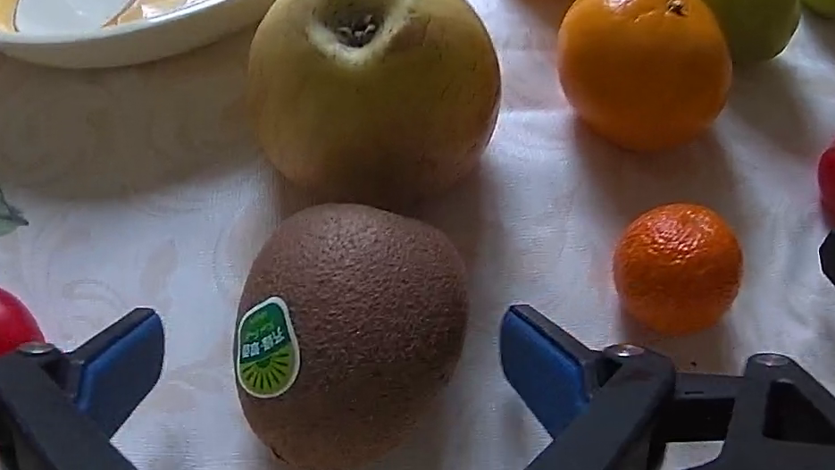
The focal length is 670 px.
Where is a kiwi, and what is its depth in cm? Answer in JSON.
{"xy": [349, 334], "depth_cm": 12.6}
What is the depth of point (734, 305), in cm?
16.0
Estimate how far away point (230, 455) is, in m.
0.148
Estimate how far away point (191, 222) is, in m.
0.190
